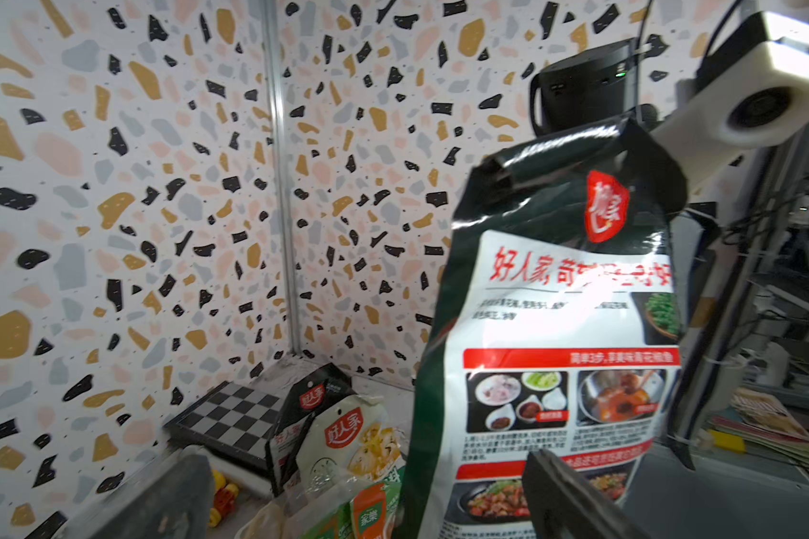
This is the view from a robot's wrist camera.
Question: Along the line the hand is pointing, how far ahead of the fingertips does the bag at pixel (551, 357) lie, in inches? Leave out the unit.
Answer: 1.7

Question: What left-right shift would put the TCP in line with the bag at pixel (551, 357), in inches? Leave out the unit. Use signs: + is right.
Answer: 2.9

